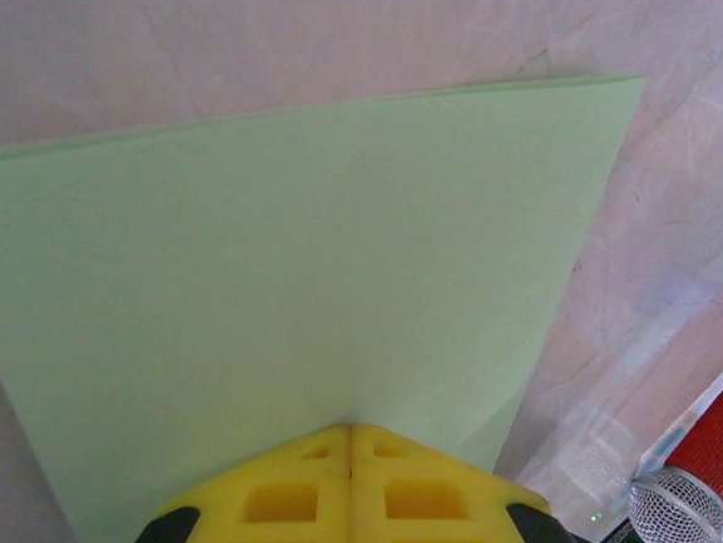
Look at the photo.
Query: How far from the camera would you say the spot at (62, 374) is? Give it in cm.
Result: 5.3 cm
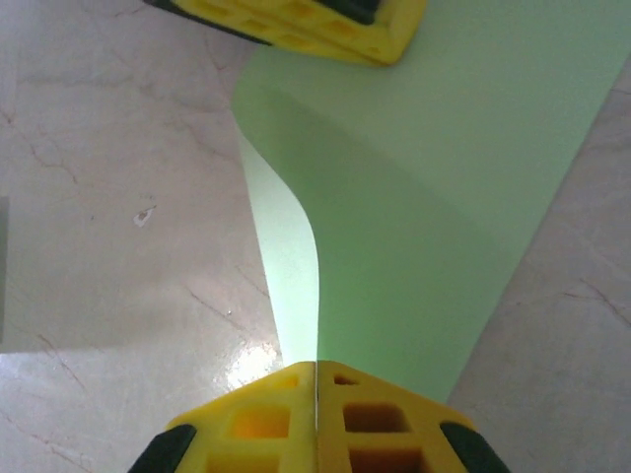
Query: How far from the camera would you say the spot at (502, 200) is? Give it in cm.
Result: 10.2 cm
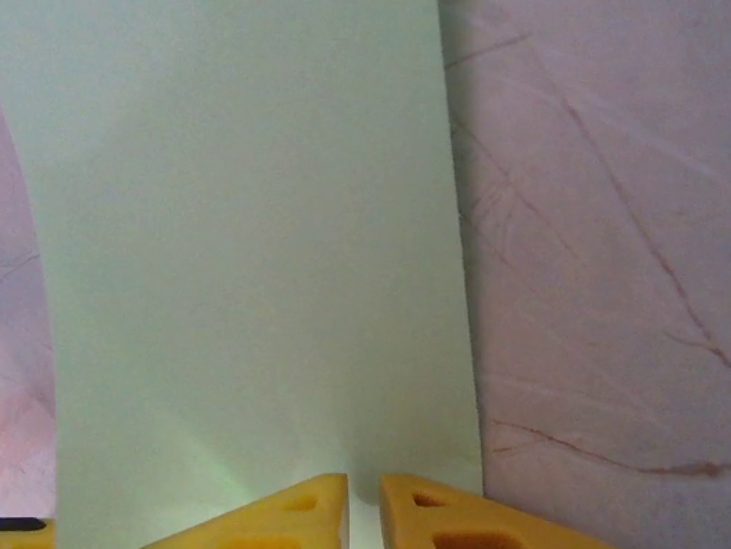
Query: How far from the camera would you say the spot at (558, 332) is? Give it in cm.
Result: 6.2 cm
